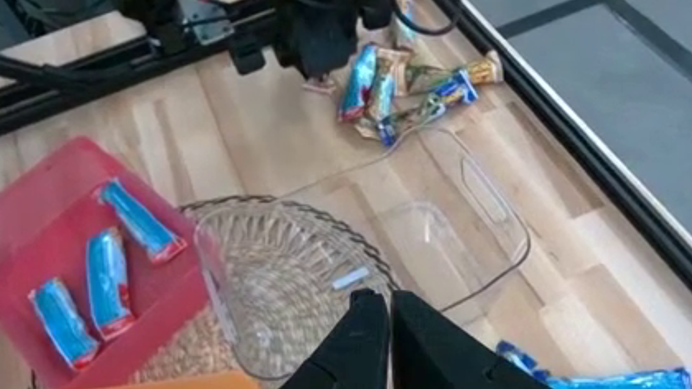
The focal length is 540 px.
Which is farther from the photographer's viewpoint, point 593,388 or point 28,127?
point 28,127

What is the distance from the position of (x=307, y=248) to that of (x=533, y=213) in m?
0.24

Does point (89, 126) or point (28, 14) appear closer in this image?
point (89, 126)

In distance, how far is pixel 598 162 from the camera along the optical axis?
58.1cm

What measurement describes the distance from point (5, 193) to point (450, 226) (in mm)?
479

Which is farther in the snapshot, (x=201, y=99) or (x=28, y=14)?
(x=28, y=14)

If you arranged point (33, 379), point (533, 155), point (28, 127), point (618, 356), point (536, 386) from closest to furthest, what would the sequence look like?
point (536, 386) < point (618, 356) < point (33, 379) < point (533, 155) < point (28, 127)

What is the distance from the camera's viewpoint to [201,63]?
763 mm

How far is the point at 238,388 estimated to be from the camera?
42.1 cm

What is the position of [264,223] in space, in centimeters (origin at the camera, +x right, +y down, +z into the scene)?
(-8.9, 3.2, 59.0)

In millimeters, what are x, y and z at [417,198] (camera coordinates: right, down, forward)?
(79, 5, 592)

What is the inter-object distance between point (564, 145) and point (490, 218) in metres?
0.13

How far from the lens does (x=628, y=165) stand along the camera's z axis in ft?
5.23

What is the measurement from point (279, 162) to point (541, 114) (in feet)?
1.03

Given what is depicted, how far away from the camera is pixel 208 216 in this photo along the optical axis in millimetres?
603

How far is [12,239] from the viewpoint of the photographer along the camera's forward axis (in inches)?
23.52

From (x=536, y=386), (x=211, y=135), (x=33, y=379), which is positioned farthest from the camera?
(x=211, y=135)

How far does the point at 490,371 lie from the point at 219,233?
1.776 ft

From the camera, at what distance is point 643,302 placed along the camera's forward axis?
0.49m

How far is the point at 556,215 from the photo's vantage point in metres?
0.56

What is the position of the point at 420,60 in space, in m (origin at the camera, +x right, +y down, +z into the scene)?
(0.096, -0.172, 0.701)

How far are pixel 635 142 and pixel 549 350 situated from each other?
138.7 cm

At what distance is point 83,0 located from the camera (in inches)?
83.67
